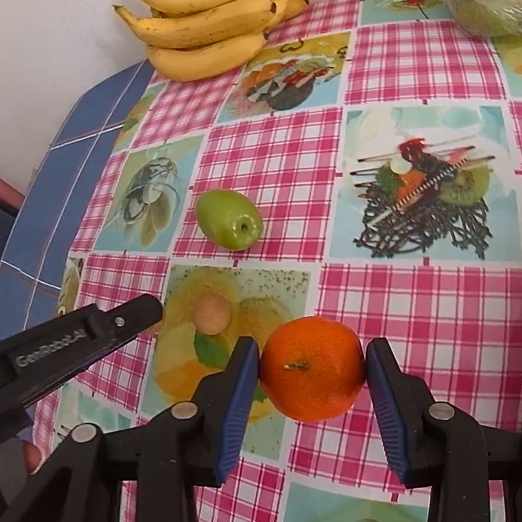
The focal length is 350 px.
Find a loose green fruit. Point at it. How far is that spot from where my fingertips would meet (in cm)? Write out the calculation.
Where the fingertips would meet: pixel (311, 349), depth ≈ 12.9 cm
Loose green fruit: pixel (229, 219), depth ≈ 20.6 cm
Ahead = object depth - fingertip depth = 20.6 - 12.9 = 7.7 cm
Right of the fingertips ≈ -4.9 cm
Down from the fingertips ≈ -5.8 cm
Total distance = √(ahead² + right² + down²) = √(7.7² + (-4.9)² + (-5.8)²) = 10.8 cm
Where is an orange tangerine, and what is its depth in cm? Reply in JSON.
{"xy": [312, 369], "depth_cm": 11.4}
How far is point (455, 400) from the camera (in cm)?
15.2
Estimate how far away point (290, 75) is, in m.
0.288
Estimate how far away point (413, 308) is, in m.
0.178
